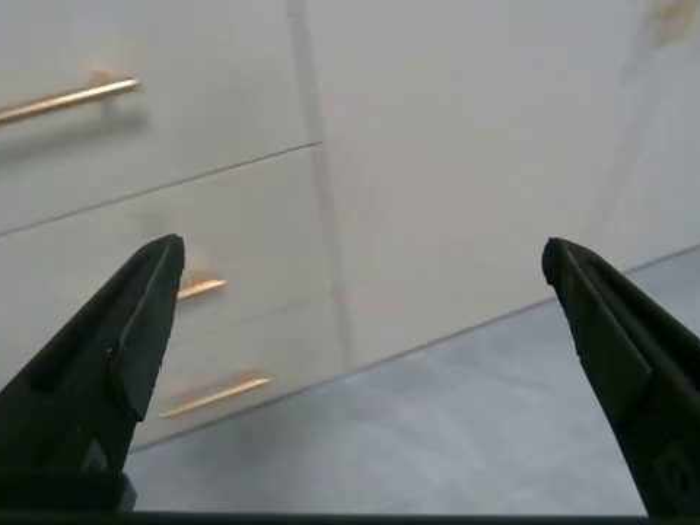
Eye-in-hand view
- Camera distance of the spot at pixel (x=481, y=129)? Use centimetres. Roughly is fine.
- roughly 58 centimetres
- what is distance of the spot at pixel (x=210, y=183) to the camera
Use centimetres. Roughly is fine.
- roughly 48 centimetres
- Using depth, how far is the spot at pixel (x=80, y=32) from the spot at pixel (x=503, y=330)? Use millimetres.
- roughly 844 millimetres
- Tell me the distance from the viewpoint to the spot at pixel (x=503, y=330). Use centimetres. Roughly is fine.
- roughly 95 centimetres
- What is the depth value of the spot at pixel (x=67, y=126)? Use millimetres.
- roughly 387 millimetres
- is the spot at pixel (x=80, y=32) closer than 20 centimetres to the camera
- no
